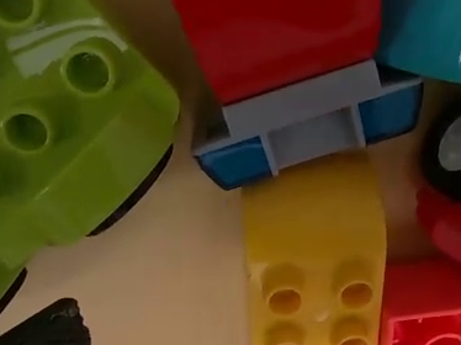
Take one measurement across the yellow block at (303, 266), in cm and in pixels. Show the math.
Actual size ≈ 3.1 cm
Endpoints: (247, 270), (385, 262)
Size in pixels = √((385 - 247)² + (270 - 262)²) = 138 px
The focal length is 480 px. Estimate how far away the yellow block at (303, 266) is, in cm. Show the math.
Distance = focal length · actual size / size in pixels = 480 · 3.1 / 138 = 10.8 cm
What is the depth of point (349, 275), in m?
0.11
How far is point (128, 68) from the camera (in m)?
0.09
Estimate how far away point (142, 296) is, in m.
0.13
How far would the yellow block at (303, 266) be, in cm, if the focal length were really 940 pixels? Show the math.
Distance = focal length · actual size / size in pixels = 940 · 3.1 / 138 = 21.1 cm
